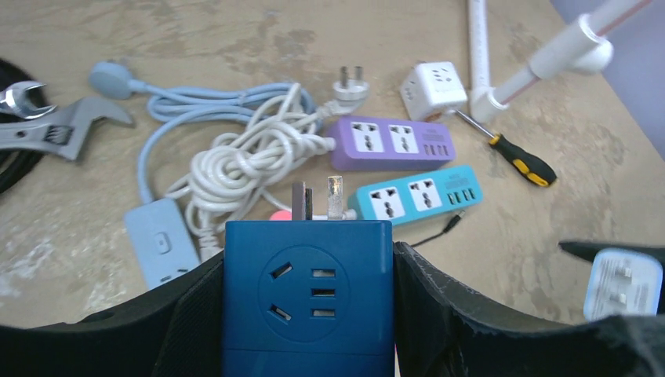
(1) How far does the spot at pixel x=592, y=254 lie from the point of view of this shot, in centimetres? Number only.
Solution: 19.3
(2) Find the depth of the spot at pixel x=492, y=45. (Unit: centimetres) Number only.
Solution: 54.3
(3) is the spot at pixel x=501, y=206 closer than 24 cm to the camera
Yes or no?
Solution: No.
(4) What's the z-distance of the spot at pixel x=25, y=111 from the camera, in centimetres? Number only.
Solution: 29.6
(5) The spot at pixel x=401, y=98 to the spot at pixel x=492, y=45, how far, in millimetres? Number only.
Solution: 221
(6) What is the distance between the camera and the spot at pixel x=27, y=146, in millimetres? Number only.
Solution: 288
